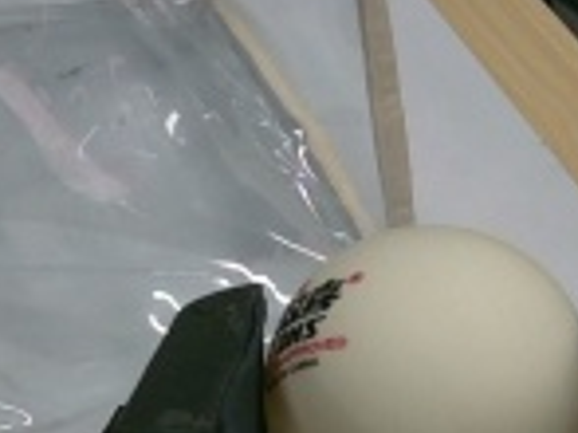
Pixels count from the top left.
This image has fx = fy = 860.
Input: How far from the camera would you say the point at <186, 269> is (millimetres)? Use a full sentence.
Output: From the viewpoint of this photo, the point at <186, 269> is 348 millimeters away.
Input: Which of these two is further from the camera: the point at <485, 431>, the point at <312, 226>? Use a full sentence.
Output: Between the point at <485, 431> and the point at <312, 226>, the greater distance from the camera belongs to the point at <312, 226>.
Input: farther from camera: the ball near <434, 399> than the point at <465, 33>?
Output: No.
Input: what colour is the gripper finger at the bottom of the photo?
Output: it's a very dark grey, almost black.
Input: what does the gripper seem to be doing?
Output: it looks like it's picking up or holding a cream-coloured ball.
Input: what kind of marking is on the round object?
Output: black and red printed lettering
